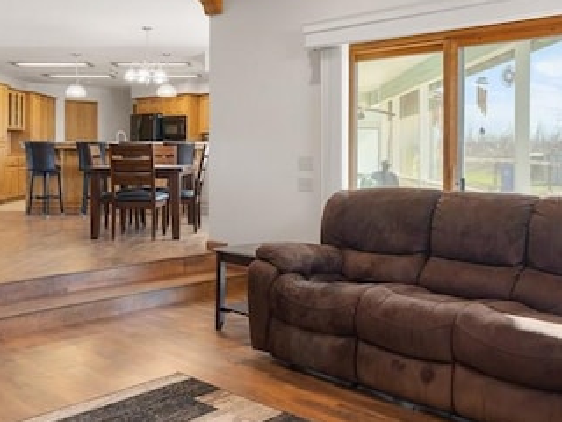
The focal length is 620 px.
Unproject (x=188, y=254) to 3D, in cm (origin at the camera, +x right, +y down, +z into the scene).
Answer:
(-81, 37, 548)

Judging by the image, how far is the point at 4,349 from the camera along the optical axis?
12.5 ft

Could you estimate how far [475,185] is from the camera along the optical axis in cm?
419

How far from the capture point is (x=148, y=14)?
6518mm

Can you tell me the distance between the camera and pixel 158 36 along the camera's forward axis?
769 centimetres

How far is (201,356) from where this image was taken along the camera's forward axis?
3721 mm

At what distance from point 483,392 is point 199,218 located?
16.6 ft

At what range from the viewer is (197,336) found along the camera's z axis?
4095 millimetres

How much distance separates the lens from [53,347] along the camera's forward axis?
383 cm

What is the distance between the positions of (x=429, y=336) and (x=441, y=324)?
0.27ft

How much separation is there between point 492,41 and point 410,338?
2206 mm

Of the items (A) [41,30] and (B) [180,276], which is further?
(A) [41,30]

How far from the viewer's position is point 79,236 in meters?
6.48

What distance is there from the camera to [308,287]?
11.0 ft

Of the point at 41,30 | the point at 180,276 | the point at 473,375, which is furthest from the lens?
the point at 41,30

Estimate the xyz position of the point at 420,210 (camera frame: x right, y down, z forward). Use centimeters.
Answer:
(81, -1, 360)

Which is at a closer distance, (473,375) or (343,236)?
(473,375)

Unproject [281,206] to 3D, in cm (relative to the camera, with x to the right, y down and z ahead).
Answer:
(0, -4, 515)

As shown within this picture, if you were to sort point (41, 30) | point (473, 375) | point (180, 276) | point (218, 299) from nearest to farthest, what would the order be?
1. point (473, 375)
2. point (218, 299)
3. point (180, 276)
4. point (41, 30)

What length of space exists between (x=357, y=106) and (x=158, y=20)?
3.08 m

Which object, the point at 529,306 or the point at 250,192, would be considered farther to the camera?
the point at 250,192

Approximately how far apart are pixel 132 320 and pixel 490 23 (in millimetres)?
3136

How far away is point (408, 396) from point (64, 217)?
252 inches
